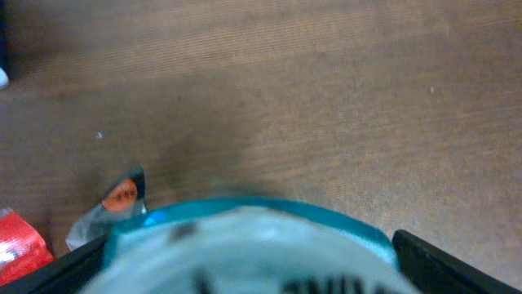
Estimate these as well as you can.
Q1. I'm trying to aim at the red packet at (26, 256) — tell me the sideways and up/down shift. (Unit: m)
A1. 0.139 to the left, 0.054 down

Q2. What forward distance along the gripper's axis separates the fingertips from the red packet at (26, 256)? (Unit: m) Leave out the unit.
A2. 0.043

